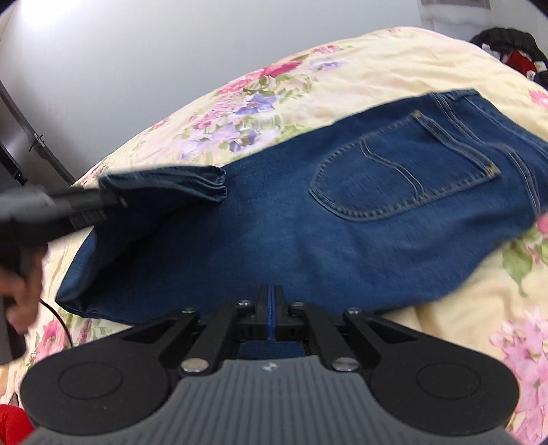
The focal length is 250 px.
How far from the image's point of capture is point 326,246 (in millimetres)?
211

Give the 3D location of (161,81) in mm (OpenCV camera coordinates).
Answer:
(-809, -1093, 1536)

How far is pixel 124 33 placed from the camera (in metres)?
1.19

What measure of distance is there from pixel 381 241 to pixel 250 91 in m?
0.52

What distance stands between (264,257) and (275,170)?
0.12 m

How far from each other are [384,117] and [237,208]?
214 mm

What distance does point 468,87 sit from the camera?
0.27m

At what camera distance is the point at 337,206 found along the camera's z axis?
0.790ft

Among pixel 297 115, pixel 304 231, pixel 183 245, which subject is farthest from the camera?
pixel 297 115

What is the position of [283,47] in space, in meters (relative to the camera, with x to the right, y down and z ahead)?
(0.078, -1.228, 1.408)

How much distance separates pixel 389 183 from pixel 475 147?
104 millimetres

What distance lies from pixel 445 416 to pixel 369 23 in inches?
78.77

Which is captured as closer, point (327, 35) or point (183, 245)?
point (183, 245)

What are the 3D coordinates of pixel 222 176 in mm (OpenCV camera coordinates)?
(-65, -72, 336)

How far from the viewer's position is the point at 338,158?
11.14 inches

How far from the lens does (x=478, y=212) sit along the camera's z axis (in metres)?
0.16

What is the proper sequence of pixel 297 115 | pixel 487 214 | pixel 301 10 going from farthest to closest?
pixel 301 10 → pixel 297 115 → pixel 487 214

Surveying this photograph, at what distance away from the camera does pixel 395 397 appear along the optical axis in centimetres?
4.2

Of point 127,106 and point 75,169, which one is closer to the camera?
point 127,106

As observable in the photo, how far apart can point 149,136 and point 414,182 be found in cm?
76.6

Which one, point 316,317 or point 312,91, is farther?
point 312,91

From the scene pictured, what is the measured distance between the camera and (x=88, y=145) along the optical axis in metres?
1.86

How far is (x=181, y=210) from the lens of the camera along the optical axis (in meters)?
0.32
